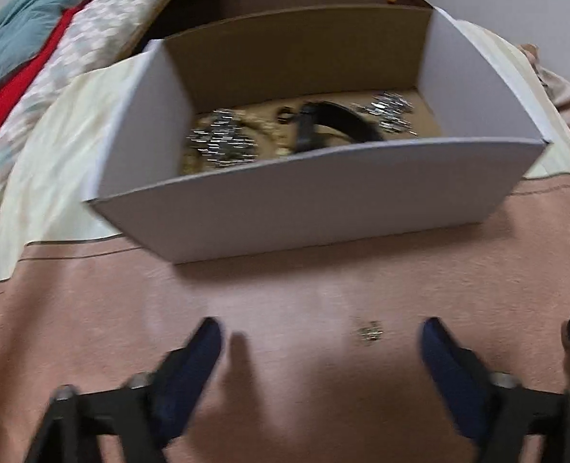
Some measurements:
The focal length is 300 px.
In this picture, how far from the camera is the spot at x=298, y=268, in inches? 5.6
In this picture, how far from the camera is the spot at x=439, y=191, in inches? 4.2
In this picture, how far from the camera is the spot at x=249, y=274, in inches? 5.7
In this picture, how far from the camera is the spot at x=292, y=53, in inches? 6.4
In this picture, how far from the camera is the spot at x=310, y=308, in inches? 5.3
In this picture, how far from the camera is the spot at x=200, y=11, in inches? 52.9
